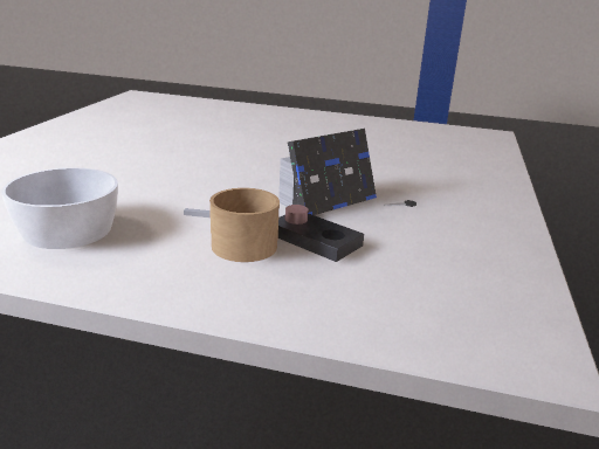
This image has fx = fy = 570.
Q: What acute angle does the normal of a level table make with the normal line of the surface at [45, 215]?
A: ~83 deg
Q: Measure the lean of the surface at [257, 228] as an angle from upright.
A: ~1 deg
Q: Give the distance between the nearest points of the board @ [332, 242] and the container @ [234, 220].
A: ~0.2 inches
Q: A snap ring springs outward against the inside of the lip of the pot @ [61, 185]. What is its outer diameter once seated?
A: ~4.9 inches
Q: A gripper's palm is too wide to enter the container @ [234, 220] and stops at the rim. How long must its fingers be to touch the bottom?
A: ~2.3 inches
